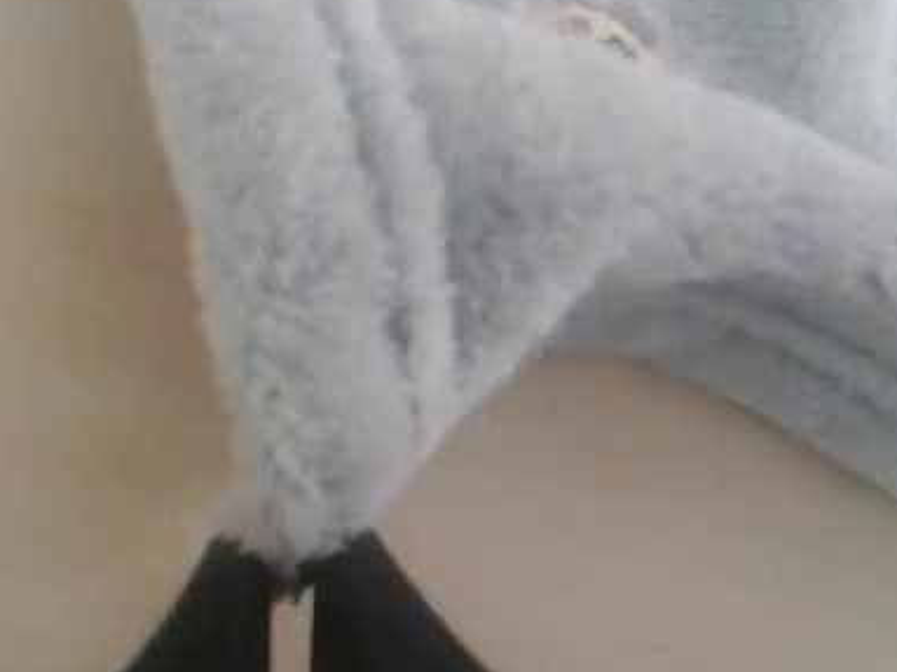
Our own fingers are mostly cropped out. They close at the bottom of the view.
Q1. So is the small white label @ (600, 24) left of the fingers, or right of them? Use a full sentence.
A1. Relative to the end effector, the small white label @ (600, 24) falls on the right.

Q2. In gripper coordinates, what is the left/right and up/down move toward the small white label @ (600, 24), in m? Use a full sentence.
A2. To line the gripper up with the small white label @ (600, 24) in its own frame, it should move 0.041 meters right and 0.059 meters up.

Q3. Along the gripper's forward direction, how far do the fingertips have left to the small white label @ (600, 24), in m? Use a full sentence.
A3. Projected onto the approach axis, the distance from the fingertips to the small white label @ (600, 24) comes to 0.064 meters.

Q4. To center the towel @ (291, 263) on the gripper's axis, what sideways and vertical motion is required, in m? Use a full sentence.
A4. To center the towel @ (291, 263) on the tool axis, the gripper moves 0.002 meters left and 0.034 meters up.

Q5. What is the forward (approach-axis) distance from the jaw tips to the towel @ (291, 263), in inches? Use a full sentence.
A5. Counting only the direction the gripper points, the towel @ (291, 263) is ahead of the jaw tips by 1.3 inches.

